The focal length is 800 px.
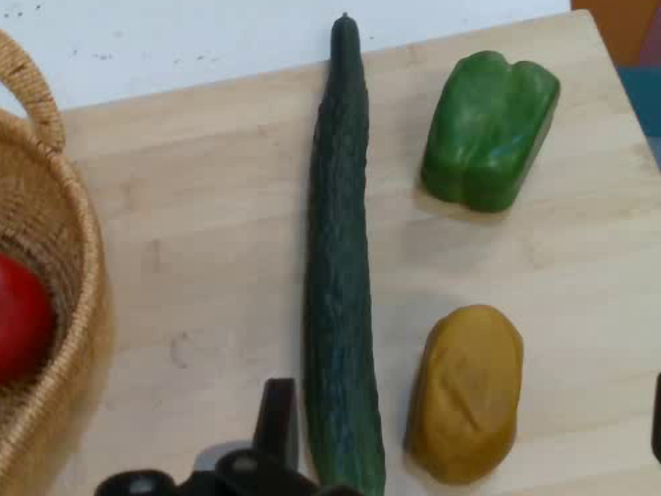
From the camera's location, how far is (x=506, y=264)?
48.9 centimetres

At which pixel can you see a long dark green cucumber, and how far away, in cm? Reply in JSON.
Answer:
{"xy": [341, 264], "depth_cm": 45.0}

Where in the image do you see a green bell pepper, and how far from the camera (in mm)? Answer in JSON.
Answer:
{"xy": [490, 127], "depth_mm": 455}

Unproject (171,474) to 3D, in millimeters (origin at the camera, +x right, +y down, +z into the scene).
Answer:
(-87, 124, 438)

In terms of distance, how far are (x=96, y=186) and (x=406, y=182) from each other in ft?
0.68

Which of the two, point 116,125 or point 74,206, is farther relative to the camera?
point 116,125

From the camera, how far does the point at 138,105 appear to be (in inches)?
22.29

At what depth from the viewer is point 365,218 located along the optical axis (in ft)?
1.68

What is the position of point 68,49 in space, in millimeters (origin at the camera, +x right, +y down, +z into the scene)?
(-198, -150, 613)

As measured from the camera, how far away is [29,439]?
39.1 cm

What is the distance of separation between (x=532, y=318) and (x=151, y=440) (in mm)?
229

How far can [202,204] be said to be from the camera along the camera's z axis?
1.711 feet

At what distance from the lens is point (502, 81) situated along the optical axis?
0.46 metres

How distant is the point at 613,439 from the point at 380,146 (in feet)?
0.76

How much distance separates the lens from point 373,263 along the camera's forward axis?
49.5cm

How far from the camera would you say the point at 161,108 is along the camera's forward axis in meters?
0.56

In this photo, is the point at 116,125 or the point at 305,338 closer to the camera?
the point at 305,338

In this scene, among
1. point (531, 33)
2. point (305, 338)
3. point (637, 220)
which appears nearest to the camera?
point (305, 338)

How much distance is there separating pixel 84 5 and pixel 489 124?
35.5 cm

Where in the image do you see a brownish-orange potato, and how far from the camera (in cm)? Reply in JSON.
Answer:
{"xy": [467, 394], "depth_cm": 39.2}
